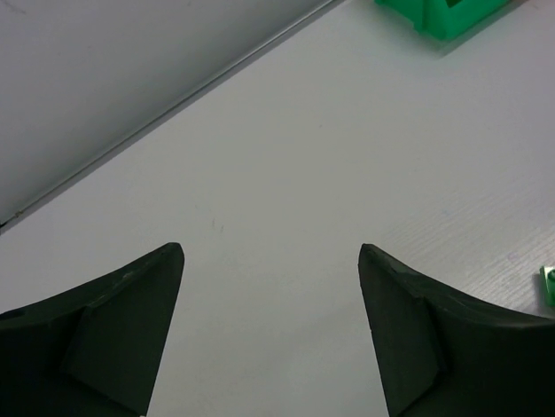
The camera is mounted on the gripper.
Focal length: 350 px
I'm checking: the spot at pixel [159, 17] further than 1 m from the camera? No
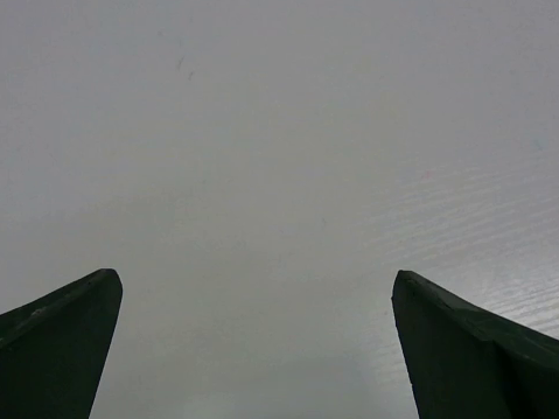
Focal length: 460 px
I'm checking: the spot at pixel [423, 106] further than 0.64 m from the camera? No
